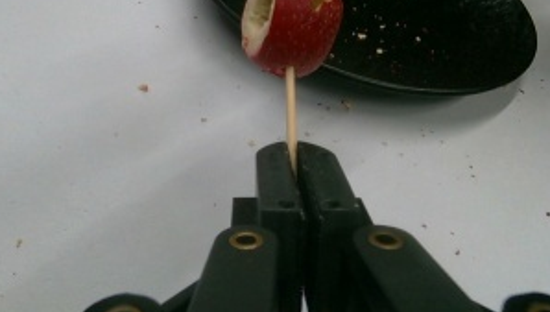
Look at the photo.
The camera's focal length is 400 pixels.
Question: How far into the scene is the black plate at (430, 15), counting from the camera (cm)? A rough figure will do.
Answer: I'd say 25 centimeters.

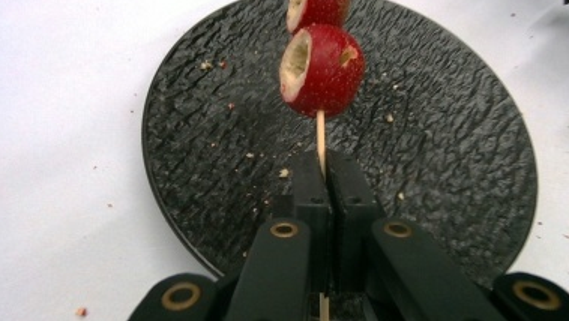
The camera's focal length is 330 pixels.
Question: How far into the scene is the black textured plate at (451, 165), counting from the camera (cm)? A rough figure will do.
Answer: I'd say 18 centimeters.

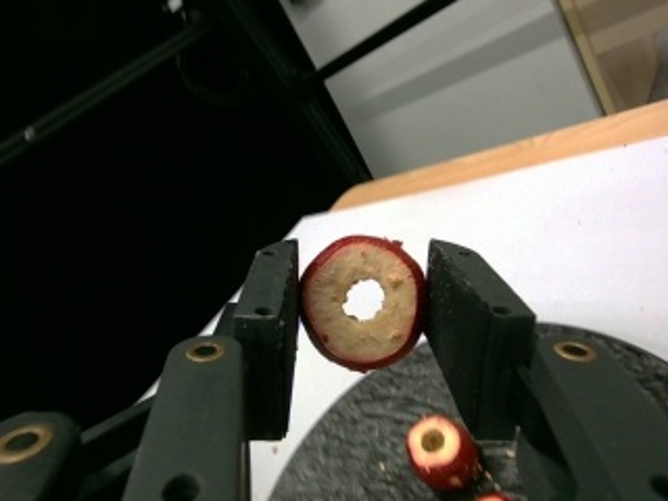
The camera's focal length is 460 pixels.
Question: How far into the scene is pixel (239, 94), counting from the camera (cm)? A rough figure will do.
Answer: I'd say 155 centimeters.

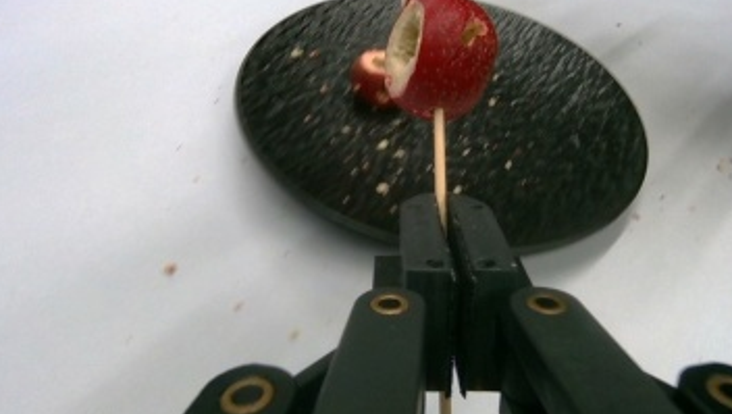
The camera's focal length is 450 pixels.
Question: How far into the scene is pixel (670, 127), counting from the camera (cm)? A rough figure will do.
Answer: I'd say 26 centimeters.

